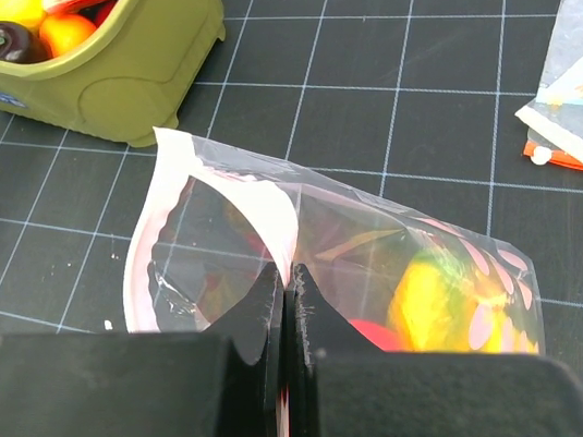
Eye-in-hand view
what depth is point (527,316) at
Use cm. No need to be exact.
36 centimeters.
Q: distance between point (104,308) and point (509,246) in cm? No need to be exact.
41 centimeters.
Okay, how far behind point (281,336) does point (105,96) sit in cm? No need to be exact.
33 centimeters.
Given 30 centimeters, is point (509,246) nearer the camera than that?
Nope.
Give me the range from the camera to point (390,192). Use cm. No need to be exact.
43 centimeters.
